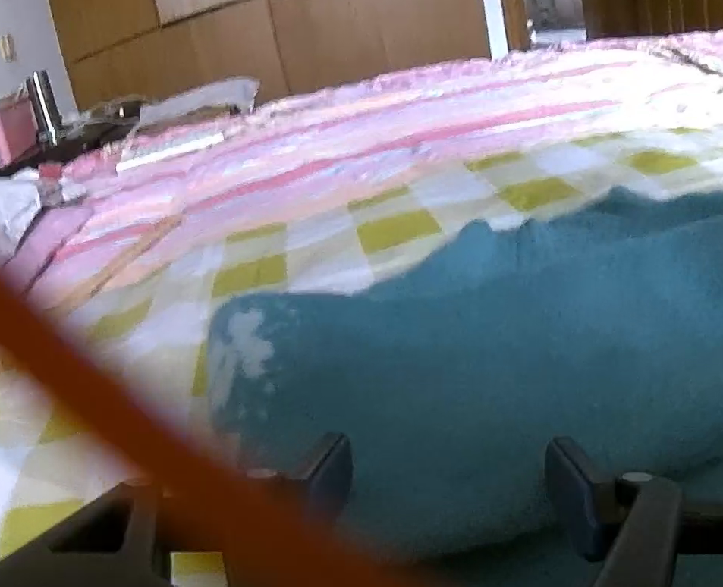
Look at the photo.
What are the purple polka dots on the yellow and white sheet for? The yellow and white sheet has a checked pattern, not purple polka dots.
Give the 3D distance separating the teal garment at 594,336 and the spot at 375,232. 23.7cm
Looking from the camera, how much further away is the spot at 450,187 than the teal garment at 594,336? 26.0cm
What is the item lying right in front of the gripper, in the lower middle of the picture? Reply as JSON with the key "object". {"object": "teal cloth"}
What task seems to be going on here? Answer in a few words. Handling or folding fabric on a bed
